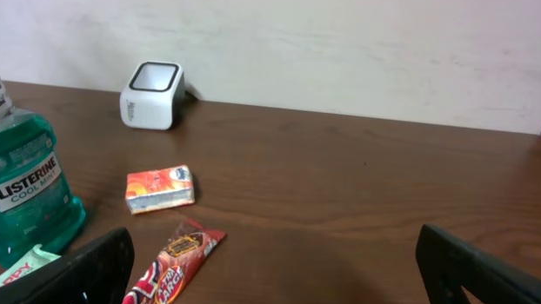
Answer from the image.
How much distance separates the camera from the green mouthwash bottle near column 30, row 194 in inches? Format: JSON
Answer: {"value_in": 9.0}
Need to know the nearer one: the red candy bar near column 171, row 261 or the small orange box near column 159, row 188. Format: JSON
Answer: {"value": "red candy bar"}
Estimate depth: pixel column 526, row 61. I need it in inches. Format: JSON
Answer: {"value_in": 20.5}
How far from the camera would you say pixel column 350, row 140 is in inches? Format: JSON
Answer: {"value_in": 20.2}
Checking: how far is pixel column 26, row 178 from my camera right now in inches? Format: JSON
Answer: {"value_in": 8.8}
